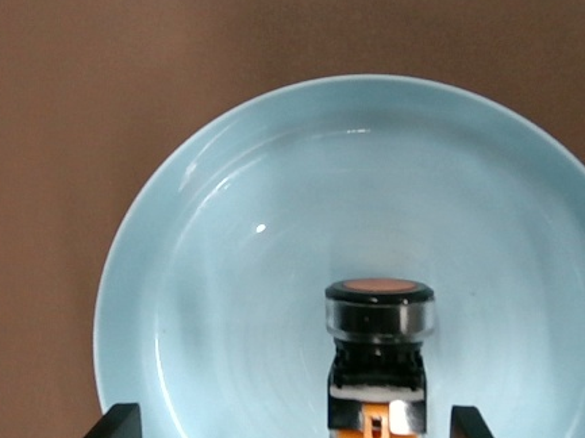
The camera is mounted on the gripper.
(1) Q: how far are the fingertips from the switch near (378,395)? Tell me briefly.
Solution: 3.0 centimeters.
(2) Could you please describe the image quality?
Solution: Slightly soft and grainy, with some glare.
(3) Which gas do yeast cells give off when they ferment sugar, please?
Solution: Carbon dioxide
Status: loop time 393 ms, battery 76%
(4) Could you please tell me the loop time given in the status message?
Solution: The loop time is 393 ms.
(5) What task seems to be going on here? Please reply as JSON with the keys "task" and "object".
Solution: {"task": "picking up or placing an object on a plate", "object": "push-button component"}
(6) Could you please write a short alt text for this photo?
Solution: A black and silver push-button component with orange parts rests on a light blue plate on a brown surface.
